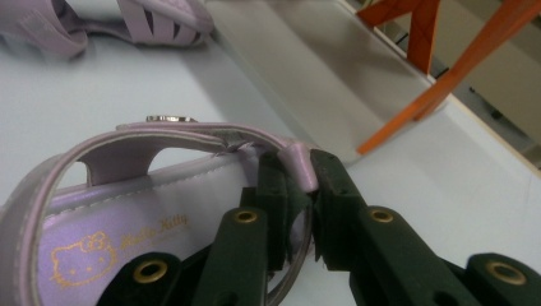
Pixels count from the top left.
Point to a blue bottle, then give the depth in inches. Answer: I can't spot any blue bottle.
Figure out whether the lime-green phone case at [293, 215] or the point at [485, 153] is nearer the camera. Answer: I can't tell, because I don't see any lime-green phone case.
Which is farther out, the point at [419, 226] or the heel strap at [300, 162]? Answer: the point at [419, 226]
